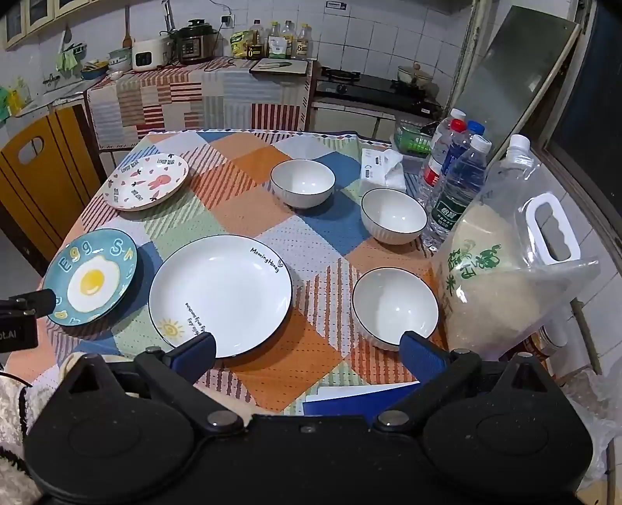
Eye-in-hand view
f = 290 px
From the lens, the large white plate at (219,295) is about 0.41 m away.
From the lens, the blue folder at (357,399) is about 0.33 m away.
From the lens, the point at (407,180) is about 0.66 m away.
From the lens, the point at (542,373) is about 0.07 m away.
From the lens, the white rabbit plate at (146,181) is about 0.56 m away.
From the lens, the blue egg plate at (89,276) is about 0.40 m away.
